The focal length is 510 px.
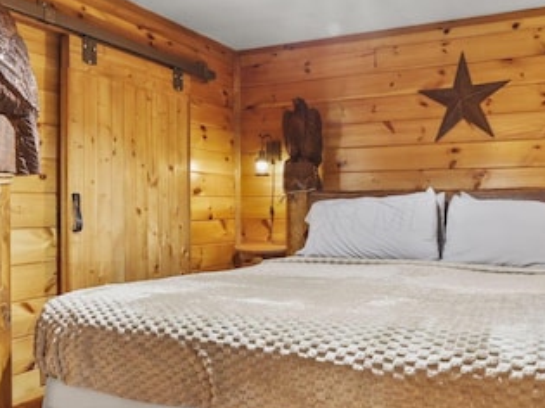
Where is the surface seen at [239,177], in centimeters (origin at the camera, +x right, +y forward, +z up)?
(-22, 394, 20)

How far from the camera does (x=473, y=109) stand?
298 centimetres

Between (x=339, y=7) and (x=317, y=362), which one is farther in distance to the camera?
(x=339, y=7)

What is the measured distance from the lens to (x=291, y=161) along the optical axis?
3.18m

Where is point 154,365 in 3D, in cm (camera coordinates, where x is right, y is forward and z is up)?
(-26, 120, -37)

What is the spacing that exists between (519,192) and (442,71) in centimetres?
93

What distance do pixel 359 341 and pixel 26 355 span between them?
203cm

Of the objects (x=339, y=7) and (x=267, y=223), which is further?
(x=267, y=223)

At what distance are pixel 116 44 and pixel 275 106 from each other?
3.92ft

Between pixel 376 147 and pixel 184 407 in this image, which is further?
pixel 376 147

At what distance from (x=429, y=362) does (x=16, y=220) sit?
2.16m

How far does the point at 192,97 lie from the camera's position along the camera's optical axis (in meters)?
3.52

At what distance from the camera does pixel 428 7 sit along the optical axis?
2.88 meters

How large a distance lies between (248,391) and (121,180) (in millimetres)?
2116

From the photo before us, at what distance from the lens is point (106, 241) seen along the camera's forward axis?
286 cm

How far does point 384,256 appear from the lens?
2.44m

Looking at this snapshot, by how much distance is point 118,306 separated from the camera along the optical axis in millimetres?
1348

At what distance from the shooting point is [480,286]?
1.62 m

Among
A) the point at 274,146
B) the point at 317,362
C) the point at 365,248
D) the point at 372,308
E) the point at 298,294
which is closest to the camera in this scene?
the point at 317,362

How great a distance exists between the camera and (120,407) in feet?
4.17

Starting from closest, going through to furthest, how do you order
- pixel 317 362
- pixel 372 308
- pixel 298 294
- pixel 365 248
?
pixel 317 362
pixel 372 308
pixel 298 294
pixel 365 248

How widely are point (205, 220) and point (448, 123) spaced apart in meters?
1.75

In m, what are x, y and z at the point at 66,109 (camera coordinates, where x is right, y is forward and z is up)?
(-0.99, 2.70, 0.46)
